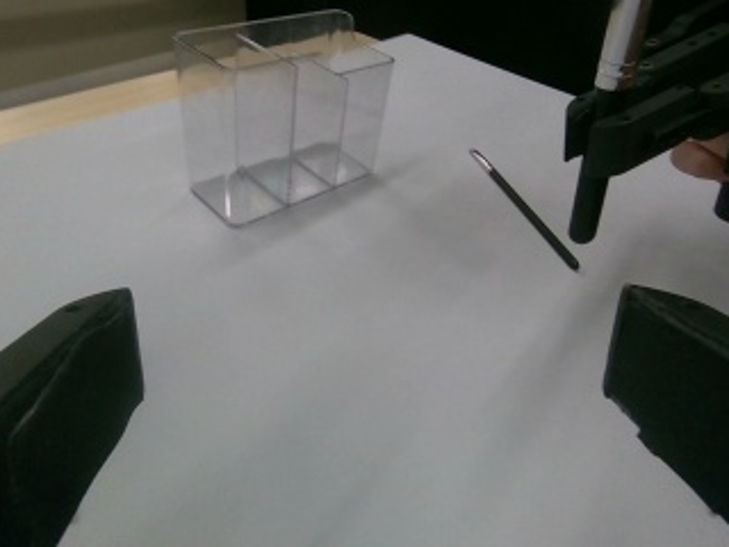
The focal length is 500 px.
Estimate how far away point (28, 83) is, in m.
1.346
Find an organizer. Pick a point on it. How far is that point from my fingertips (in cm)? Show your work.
Where the fingertips would meet: at (366, 307), depth ≈ 11.4 cm
Organizer: at (283, 117), depth ≈ 28.2 cm
Ahead = object depth - fingertip depth = 28.2 - 11.4 = 16.8 cm
Right of the fingertips ≈ -3.3 cm
Down from the fingertips ≈ -9.7 cm
Total distance = √(ahead² + right² + down²) = √(16.8² + (-3.3)² + (-9.7)²) = 19.7 cm
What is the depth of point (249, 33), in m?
0.302
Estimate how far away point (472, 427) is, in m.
0.223
